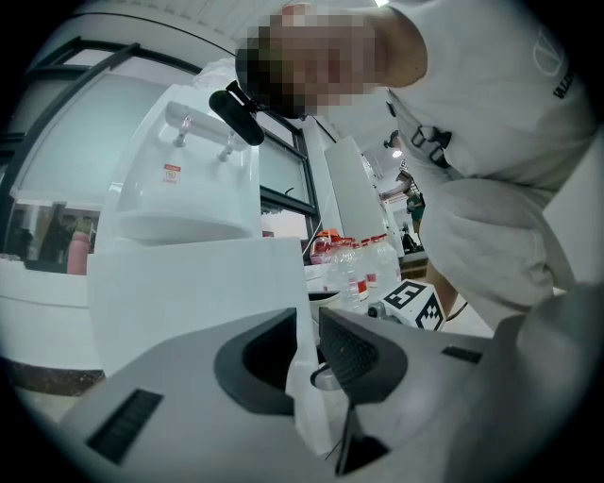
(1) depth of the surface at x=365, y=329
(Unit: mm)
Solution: 80 millimeters
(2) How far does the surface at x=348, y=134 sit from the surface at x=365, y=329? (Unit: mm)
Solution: 3435 millimeters
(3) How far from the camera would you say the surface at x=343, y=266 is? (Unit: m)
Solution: 0.722 meters
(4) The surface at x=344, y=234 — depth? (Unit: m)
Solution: 1.480 meters
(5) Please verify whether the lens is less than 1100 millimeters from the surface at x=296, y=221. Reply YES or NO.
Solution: NO
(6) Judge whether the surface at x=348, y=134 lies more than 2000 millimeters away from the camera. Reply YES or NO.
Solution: YES
